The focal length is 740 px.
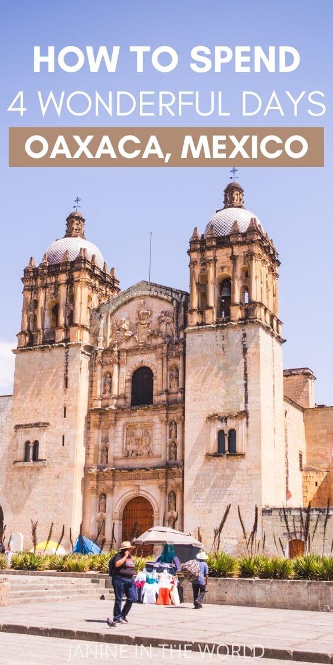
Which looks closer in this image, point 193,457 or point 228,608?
point 228,608

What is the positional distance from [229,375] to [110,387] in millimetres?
6154

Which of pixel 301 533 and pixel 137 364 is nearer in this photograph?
pixel 301 533

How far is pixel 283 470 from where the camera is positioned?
3069 centimetres

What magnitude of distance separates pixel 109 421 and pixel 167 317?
17.4ft

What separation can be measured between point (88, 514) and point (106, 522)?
0.93 meters

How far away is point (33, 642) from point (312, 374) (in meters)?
30.1

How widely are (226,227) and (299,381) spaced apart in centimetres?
1014

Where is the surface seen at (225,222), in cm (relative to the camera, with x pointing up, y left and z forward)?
(495, -267, 3325)

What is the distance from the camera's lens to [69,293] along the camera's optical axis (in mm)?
35344

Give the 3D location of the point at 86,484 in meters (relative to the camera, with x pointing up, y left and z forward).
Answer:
(-6.69, 3.51, 32.44)

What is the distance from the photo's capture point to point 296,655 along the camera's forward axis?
9828 millimetres

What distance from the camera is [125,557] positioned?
41.4ft

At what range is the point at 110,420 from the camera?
3266 cm

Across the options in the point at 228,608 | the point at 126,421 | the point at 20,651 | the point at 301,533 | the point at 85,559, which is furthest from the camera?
the point at 126,421

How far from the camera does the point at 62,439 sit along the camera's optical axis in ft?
108

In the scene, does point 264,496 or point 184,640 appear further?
point 264,496

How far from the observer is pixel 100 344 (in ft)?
112

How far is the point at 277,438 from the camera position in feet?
99.7

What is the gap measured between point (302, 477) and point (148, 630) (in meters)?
23.1

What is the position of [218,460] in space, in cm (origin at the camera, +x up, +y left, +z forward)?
(-507, -204, 2923)

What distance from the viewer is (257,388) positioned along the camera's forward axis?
2923 centimetres

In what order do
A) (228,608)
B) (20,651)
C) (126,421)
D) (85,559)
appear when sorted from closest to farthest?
(20,651)
(228,608)
(85,559)
(126,421)
